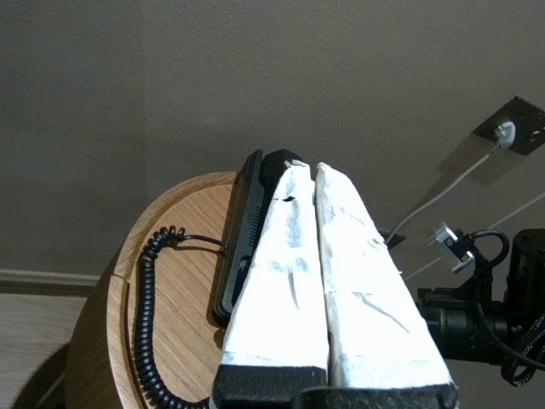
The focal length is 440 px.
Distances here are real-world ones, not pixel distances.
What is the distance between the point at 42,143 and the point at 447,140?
0.62m

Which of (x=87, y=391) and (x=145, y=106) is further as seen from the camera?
(x=145, y=106)

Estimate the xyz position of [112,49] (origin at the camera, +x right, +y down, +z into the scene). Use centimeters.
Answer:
(-16.8, -16.3, 46.2)

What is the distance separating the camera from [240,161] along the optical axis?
671 millimetres

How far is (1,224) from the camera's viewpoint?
2.197ft

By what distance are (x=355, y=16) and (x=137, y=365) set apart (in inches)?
16.68

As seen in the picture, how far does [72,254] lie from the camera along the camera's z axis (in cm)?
79.2

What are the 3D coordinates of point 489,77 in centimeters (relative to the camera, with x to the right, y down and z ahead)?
(31.5, -18.4, 64.0)

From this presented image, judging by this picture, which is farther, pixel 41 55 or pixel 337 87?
pixel 337 87

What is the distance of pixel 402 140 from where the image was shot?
0.72 meters

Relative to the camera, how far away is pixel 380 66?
0.57m

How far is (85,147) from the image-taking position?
0.57 m

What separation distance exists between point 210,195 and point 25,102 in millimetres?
231

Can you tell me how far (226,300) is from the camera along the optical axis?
0.42m

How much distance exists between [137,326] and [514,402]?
987mm

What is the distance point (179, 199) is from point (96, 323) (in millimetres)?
168

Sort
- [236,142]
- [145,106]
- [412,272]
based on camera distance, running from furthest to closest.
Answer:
[412,272] → [236,142] → [145,106]

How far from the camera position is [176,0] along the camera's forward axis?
43.3 cm

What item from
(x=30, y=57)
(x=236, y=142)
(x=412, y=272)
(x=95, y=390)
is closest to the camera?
(x=95, y=390)

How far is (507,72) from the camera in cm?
64.0

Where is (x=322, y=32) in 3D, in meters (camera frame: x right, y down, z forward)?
(0.058, -0.197, 0.507)

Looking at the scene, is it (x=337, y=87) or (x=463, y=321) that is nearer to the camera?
(x=463, y=321)

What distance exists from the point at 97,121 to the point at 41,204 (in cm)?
19.5
